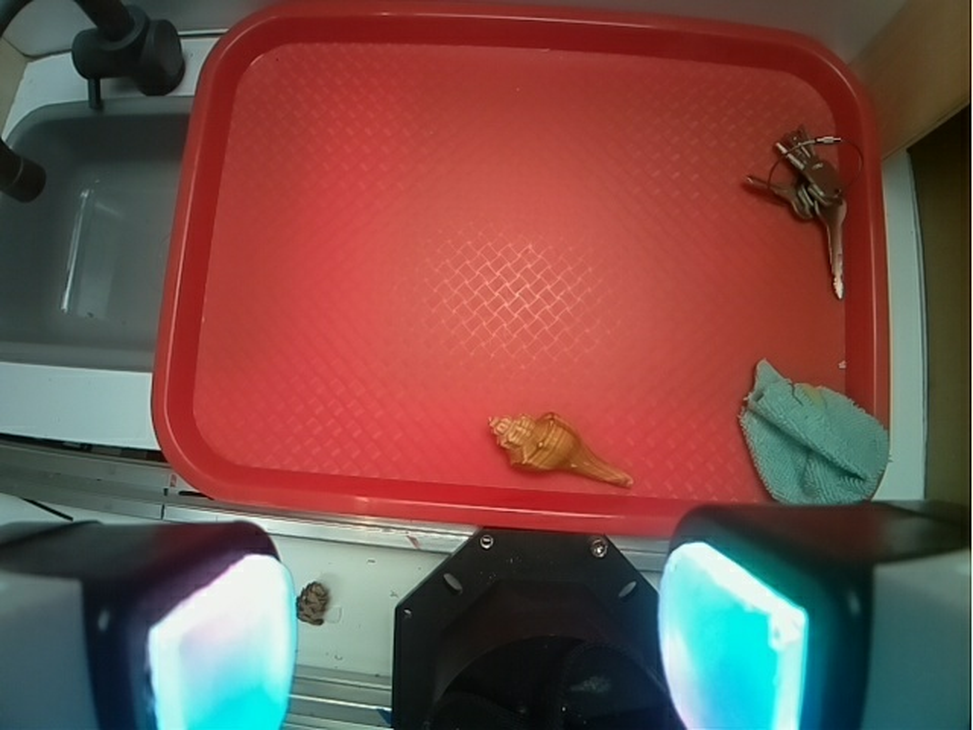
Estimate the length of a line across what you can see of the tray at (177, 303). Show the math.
Real size: about 41.8 cm
Opposite edges: (170, 242), (883, 291)
Size in pixels = sqrt((883 - 170)^2 + (291 - 242)^2) = 715 px
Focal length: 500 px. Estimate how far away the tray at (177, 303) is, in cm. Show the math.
Distance = focal length * real size / size in pixels = 500 * 41.8 / 715 = 29.2 cm
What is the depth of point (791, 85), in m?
0.293
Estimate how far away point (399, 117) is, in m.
0.311
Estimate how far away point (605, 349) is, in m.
0.287
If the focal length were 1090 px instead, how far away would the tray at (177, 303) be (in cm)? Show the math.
Distance = focal length * real size / size in pixels = 1090 * 41.8 / 715 = 63.7 cm
